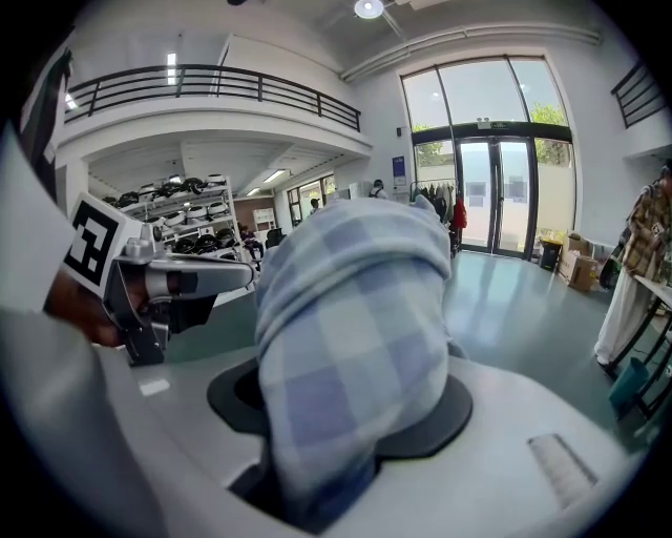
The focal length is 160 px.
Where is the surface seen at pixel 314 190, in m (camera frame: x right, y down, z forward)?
(-0.959, -3.010, 5.937)

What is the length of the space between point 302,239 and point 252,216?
772.9cm

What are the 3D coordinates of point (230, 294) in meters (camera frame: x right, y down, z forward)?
(-1.743, 0.464, 2.248)

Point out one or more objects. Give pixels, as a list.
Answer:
- cloth (352,337)

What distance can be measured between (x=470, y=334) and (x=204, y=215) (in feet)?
10.70

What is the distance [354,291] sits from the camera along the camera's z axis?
2.97 inches

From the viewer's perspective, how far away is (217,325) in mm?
1507

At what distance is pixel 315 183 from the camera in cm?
578.7

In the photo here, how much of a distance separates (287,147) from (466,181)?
3.75m

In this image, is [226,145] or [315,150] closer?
[226,145]

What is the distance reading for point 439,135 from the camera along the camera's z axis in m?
2.47

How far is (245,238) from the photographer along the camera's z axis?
4.98 meters

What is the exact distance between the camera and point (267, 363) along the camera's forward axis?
2.87 inches

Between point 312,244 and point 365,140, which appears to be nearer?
point 312,244

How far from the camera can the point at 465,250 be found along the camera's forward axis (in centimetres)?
303.4

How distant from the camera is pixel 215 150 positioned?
223.7cm

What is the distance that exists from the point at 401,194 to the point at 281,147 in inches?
112.73

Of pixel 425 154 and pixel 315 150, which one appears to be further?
pixel 315 150
